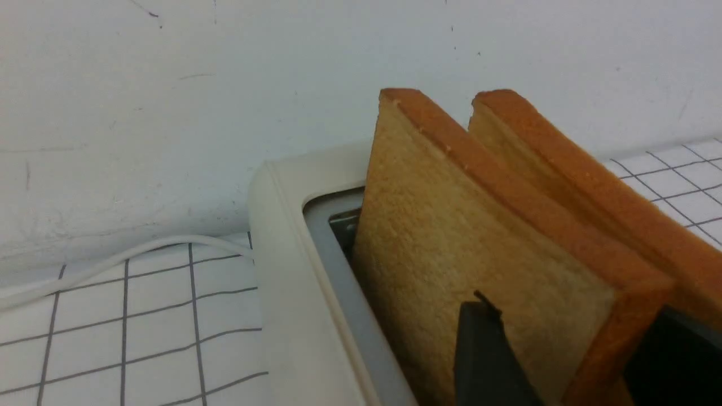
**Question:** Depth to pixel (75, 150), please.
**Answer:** 39.1 cm

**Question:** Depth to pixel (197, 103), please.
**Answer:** 39.9 cm

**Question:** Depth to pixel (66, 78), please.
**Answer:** 35.9 cm

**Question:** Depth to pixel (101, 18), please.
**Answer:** 34.4 cm

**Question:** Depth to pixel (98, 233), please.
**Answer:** 43.8 cm

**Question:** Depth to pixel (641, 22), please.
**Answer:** 48.1 cm

